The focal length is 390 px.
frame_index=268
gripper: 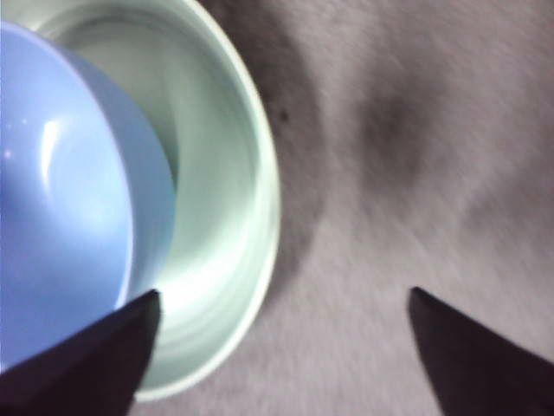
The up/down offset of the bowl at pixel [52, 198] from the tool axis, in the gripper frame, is 0.2 cm up.
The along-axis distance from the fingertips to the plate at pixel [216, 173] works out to 7.3 cm.
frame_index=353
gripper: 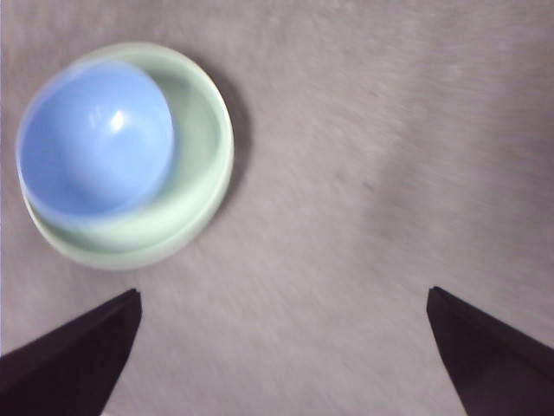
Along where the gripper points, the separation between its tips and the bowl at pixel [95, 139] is 24.9 cm.
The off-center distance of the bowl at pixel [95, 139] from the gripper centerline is 17.1 cm to the left.
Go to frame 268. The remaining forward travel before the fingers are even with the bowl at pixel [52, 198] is 8.8 cm.
